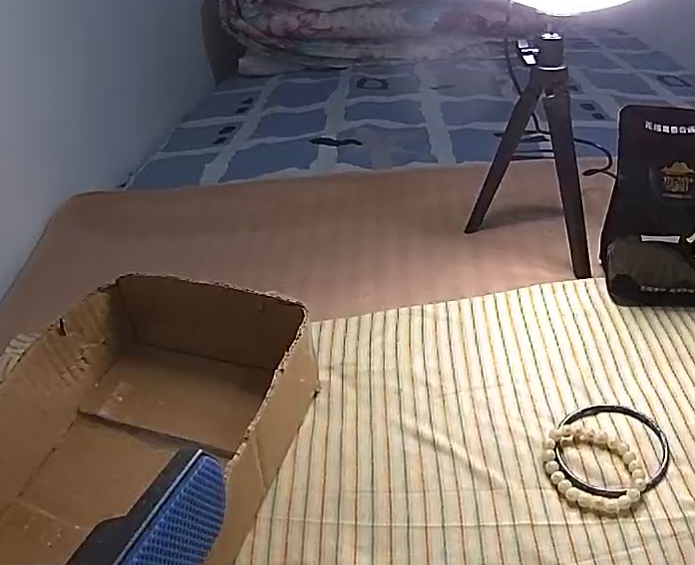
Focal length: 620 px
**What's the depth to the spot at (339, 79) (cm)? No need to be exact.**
113 centimetres.

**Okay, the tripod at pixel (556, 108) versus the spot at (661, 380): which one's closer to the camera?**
The spot at (661, 380).

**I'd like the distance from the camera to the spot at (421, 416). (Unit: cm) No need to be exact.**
38 centimetres.

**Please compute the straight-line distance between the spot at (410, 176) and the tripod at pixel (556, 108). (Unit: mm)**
239 millimetres.

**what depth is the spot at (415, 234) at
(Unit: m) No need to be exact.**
0.57 metres.

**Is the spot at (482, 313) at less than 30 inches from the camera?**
Yes.

